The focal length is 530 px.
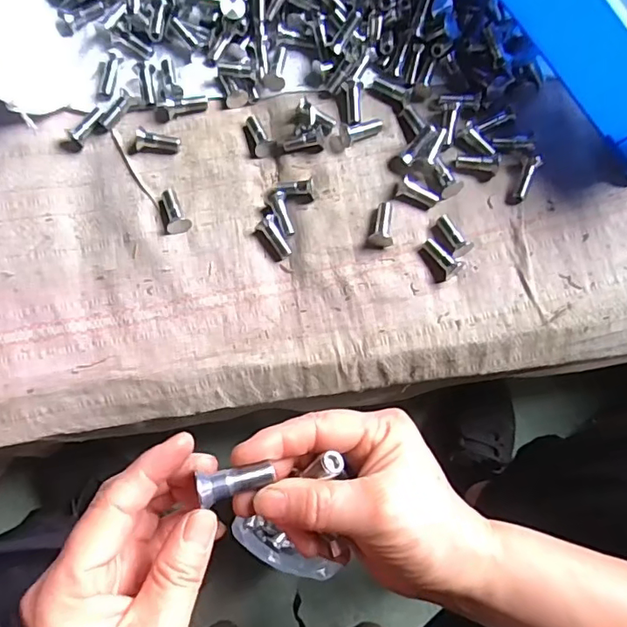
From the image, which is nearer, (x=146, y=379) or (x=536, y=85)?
(x=146, y=379)

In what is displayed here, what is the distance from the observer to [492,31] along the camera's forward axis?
0.445 metres

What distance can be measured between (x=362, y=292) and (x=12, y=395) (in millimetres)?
276

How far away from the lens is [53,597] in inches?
7.60

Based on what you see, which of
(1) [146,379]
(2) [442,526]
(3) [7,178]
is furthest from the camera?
(3) [7,178]

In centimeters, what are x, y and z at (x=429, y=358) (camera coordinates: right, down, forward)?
(9.3, 3.6, 42.2)

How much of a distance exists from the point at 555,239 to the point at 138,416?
0.368m

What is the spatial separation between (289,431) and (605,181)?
377mm

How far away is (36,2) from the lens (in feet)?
1.571

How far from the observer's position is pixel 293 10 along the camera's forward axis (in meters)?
0.468

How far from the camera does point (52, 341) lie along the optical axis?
0.409 metres

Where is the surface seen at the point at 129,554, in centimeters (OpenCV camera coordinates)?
(-8.0, 10.5, 22.9)

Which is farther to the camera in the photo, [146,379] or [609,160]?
[609,160]

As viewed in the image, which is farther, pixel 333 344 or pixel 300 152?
pixel 300 152

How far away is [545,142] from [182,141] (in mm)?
314

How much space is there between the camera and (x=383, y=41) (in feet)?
1.495

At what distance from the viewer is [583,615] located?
0.750ft

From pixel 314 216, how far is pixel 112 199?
0.169m

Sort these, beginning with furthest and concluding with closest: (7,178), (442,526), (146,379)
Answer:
1. (7,178)
2. (146,379)
3. (442,526)

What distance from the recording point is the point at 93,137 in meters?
0.454

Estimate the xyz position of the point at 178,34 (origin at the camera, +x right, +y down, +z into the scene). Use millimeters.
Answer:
(-118, -243, 458)

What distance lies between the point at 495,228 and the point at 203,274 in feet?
0.802

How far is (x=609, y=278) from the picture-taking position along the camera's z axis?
1.409 ft
